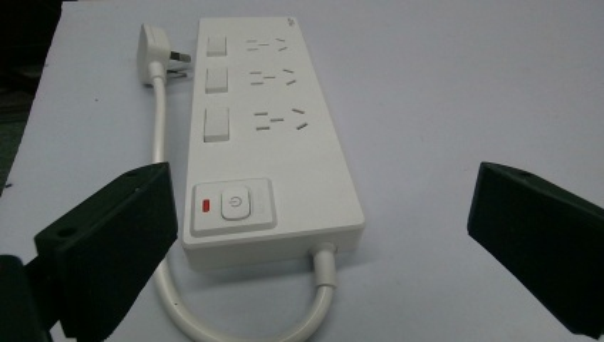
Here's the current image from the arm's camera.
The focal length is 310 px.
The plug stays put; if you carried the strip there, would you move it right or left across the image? left
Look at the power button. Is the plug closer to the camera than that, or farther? farther
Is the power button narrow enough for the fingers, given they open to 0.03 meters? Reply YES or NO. YES
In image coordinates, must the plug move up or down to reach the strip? down
